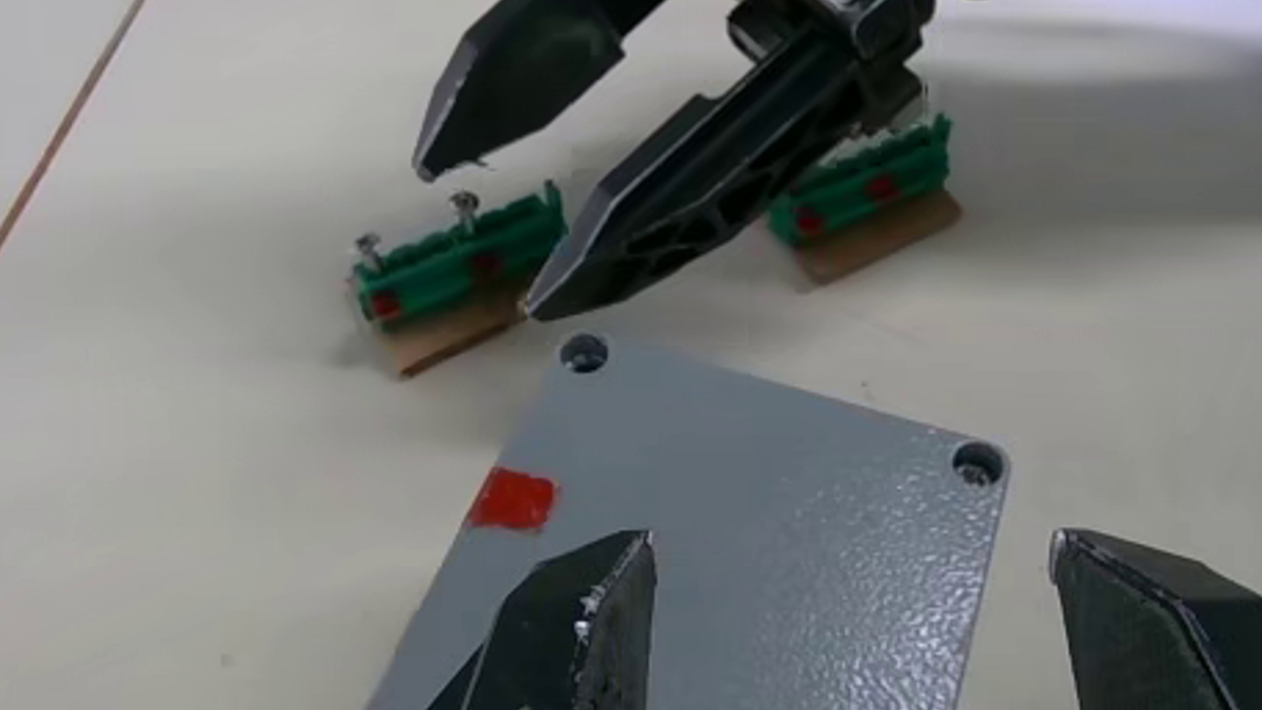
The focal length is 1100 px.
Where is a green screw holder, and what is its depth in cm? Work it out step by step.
Pixel: (904, 167)
Opposite edges: (772, 223), (945, 149)
Size in the image = √((945 - 772)² + (223 - 149)²) = 188 px
Actual size ≈ 4.6 cm
Distance = focal length · actual size / size in the image = 1100 · 4.6 / 188 = 26.9 cm
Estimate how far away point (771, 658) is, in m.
0.141
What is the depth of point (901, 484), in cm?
15.7
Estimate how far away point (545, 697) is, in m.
0.068
